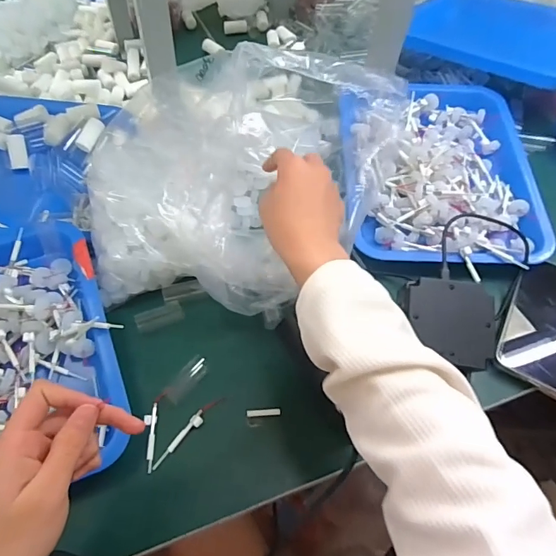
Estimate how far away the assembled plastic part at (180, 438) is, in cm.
39.0
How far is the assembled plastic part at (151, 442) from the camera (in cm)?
38.8
